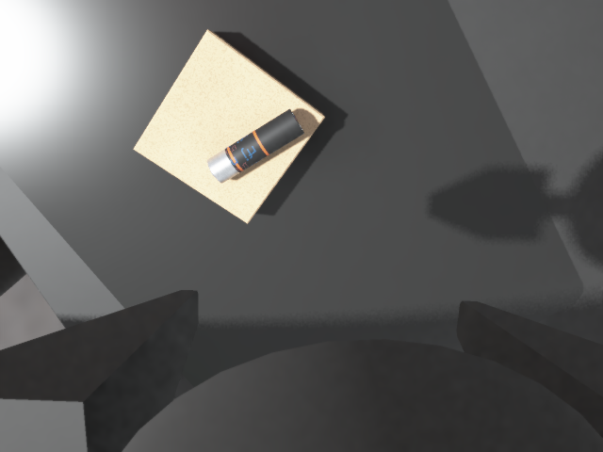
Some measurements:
The box at pixel <220, 119> — depth? Estimated at 0.246 meters.
The spot at pixel <533, 12> — depth? Estimated at 0.256 meters.
The spot at pixel <380, 51> — depth? Estimated at 0.258 meters.
The spot at pixel <256, 139> — depth? Estimated at 0.237 meters.
